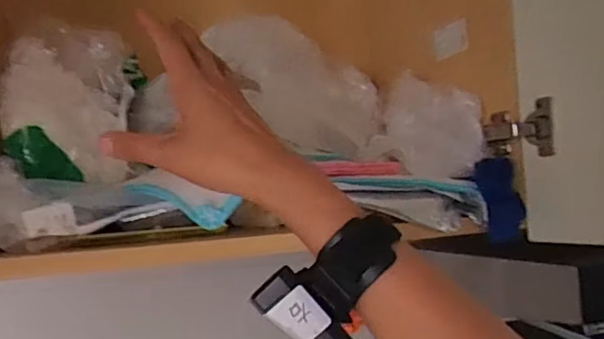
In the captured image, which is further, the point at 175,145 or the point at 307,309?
the point at 175,145

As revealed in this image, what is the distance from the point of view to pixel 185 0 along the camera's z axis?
1.105 m

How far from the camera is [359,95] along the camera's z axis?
742 millimetres

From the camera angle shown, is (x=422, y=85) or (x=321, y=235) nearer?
(x=321, y=235)

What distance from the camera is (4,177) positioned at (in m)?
0.423

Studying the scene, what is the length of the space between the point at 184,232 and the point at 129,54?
18.8 cm

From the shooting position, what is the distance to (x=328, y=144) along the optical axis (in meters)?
0.665

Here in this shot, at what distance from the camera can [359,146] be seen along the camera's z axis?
0.653m

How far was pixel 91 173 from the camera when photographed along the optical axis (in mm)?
486

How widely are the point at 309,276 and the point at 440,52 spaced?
0.502 metres

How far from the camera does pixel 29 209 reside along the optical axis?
16.56 inches

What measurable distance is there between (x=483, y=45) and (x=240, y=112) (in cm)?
41.5

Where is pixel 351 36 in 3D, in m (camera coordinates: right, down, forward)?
(0.079, -0.214, 0.911)

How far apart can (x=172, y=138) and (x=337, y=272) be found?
0.148 metres

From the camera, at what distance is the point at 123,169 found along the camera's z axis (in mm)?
520

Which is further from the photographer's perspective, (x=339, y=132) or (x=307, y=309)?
(x=339, y=132)

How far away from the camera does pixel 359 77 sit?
2.546ft

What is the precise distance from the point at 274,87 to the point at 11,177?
0.973 ft

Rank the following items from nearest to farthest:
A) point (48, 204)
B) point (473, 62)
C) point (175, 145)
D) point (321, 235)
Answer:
point (321, 235) < point (175, 145) < point (48, 204) < point (473, 62)

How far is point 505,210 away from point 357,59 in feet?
1.262

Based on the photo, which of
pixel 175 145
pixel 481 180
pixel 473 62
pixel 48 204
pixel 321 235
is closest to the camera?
pixel 321 235

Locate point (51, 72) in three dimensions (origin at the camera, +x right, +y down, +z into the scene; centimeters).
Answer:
(-22.2, -8.6, 49.4)

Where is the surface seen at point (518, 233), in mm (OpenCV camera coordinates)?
(232, 69, 613)
